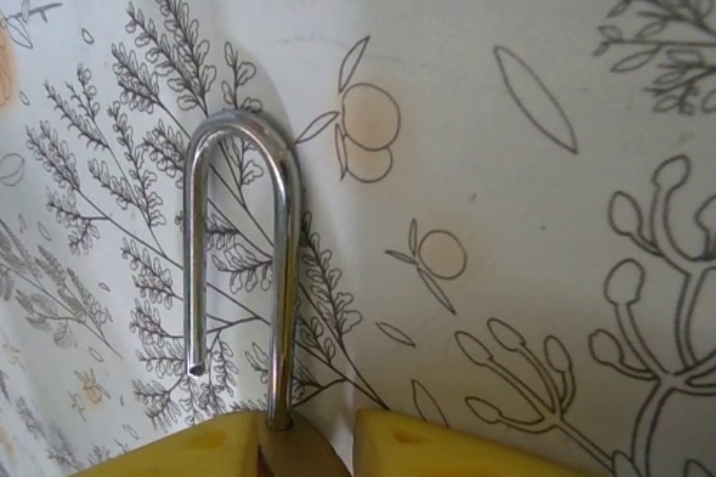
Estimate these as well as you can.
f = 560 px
Relative to the gripper's fingertips, the brass padlock at pixel (305, 473) is positioned 1 millimeter left, 2 millimeters down and 6 millimeters back.
